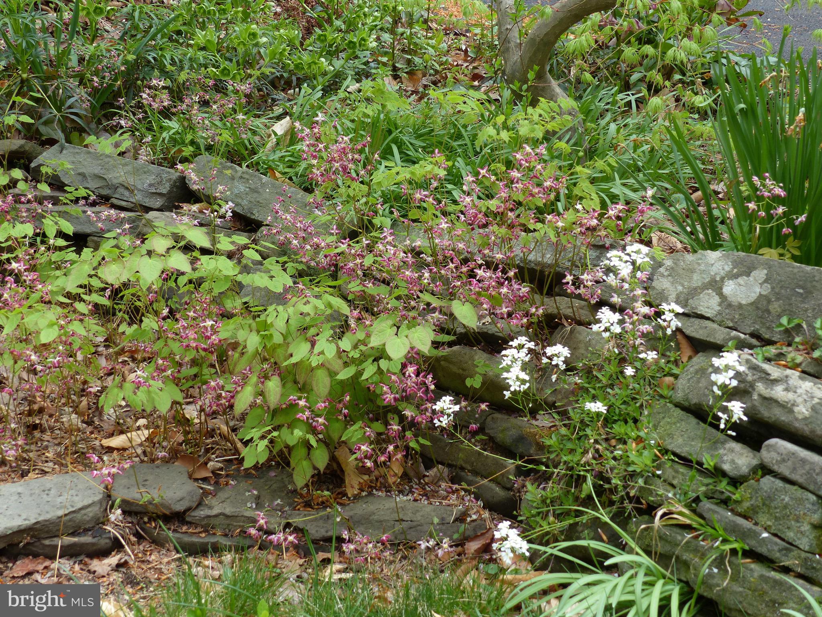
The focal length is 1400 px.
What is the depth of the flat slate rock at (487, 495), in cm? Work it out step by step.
Endpoints: (452, 476), (517, 509)
Actual span: about 13.1 cm
Span in the image = sqrt((517 - 452)^2 + (509 - 476)^2) = 73 px
Depth = focal length * actual span / span in the image = 1400 * 13.1 / 73 = 251.2 cm
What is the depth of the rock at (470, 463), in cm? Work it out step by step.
Endpoints: (425, 438), (520, 474)
Actual span: about 20.9 cm
Span in the image = sqrt((520 - 425)^2 + (474 - 438)^2) = 102 px
Depth = focal length * actual span / span in the image = 1400 * 20.9 / 102 = 286.9 cm
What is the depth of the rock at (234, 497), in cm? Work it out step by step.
Endpoints: (198, 505), (294, 503)
Actual span: about 18.9 cm
Span in the image = sqrt((294 - 198)^2 + (505 - 503)^2) = 96 px
Depth = focal length * actual span / span in the image = 1400 * 18.9 / 96 = 275.6 cm
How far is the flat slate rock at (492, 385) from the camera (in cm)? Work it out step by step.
Endpoints: (431, 362), (570, 404)
Actual span: about 26.9 cm
Span in the image = sqrt((570 - 431)^2 + (404 - 362)^2) = 145 px
Depth = focal length * actual span / span in the image = 1400 * 26.9 / 145 = 259.7 cm
